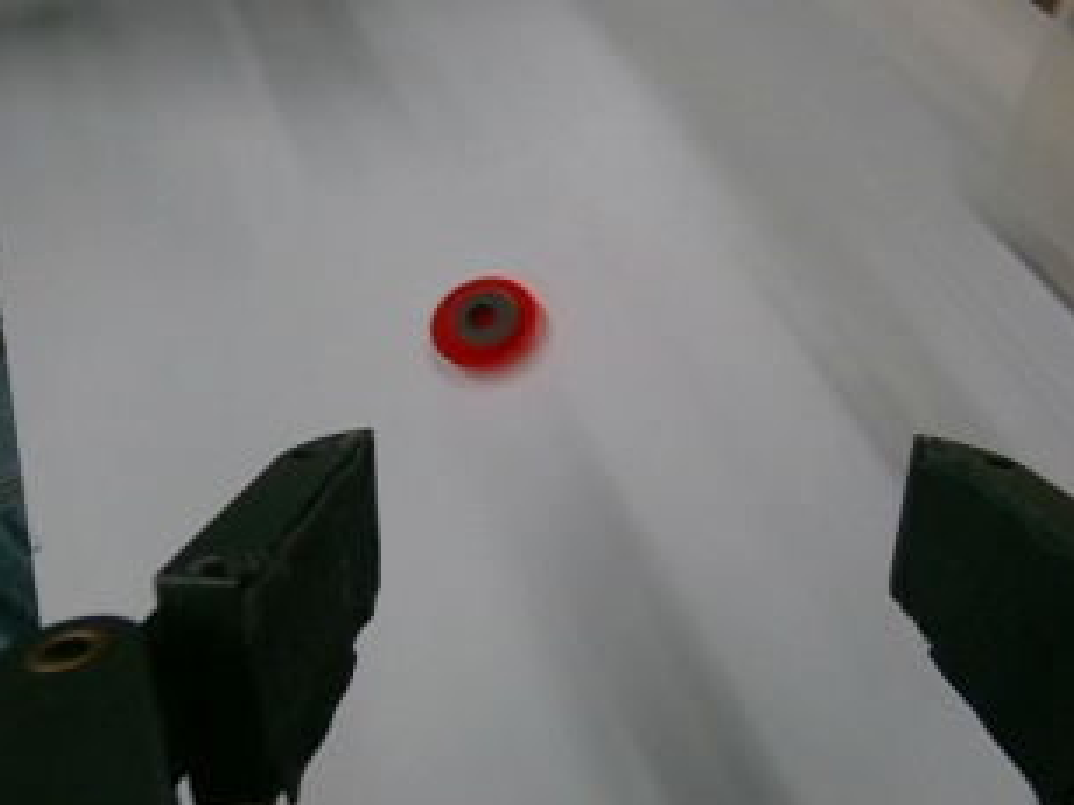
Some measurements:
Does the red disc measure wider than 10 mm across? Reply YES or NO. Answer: YES
